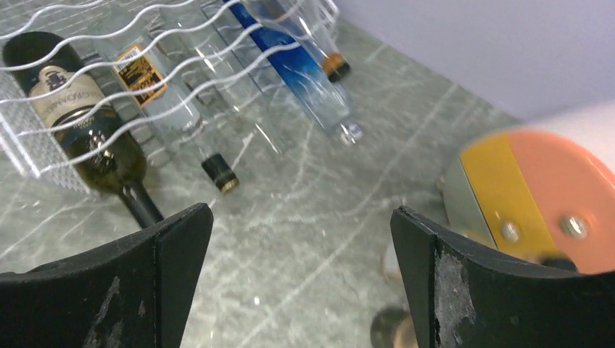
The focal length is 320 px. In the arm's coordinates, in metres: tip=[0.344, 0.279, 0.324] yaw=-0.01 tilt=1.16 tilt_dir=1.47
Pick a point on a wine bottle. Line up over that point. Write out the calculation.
Wine bottle: pixel (112, 172)
Spot straight below the gripper: (268, 245)
Offset right in the image: about -0.189 m
Offset up in the image: about 0.078 m
Image right, in the arm's axes = (cos(yaw), sin(yaw)) = (cos(-0.01), sin(-0.01)) = (1.000, -0.010)
Image up, in the arm's axes = (-sin(yaw), cos(yaw)) = (0.010, 1.000)
Move = offset right * image right + offset up * image up = -0.189 * (1.000, -0.010) + 0.078 * (0.010, 1.000) = (-0.188, 0.080) m
Goal = tip + move = (0.344, 0.279) + (-0.188, 0.080) = (0.156, 0.359) m
Length of the move = sqrt((-0.188)^2 + 0.080^2) = 0.204 m
Lined up before moving (within 0.02 m)? 0.204 >= 0.02, so no
